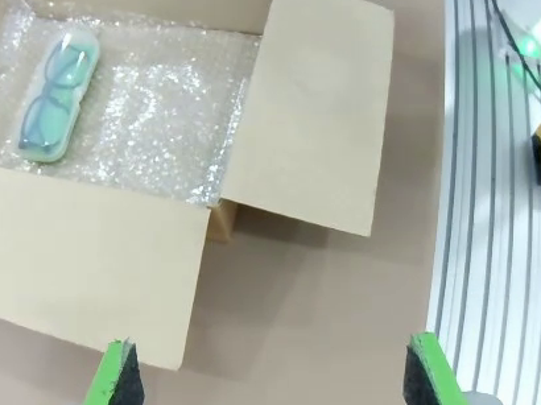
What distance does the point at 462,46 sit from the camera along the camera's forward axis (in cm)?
72.4

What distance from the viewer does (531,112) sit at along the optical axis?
2.228 ft

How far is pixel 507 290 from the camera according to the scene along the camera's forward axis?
22.41 inches

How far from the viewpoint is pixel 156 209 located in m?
0.36

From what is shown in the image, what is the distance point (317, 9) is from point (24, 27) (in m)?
0.37

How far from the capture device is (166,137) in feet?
1.60

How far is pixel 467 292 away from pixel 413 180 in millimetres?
201

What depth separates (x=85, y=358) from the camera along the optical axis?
411mm

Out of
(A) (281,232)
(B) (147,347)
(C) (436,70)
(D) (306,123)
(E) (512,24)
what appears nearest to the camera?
(B) (147,347)

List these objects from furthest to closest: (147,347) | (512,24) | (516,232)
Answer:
(512,24)
(516,232)
(147,347)

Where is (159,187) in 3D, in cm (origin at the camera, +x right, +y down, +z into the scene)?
(-11.1, -1.5, 46.7)

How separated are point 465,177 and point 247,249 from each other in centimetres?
35.8

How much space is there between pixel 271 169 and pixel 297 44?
0.413 feet

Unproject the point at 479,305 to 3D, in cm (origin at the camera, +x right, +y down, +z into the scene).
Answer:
(26.8, 13.0, 56.3)

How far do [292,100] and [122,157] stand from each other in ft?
0.65

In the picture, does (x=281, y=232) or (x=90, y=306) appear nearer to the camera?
(x=90, y=306)

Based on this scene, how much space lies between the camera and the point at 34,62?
1.731 ft

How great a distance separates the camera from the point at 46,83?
0.49m

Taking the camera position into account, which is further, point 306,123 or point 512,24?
point 512,24

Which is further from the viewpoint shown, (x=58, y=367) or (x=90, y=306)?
(x=58, y=367)

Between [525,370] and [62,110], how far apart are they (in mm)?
636

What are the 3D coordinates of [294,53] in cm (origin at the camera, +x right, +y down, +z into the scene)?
(2.2, -13.1, 40.6)

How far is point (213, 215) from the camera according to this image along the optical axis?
381 millimetres
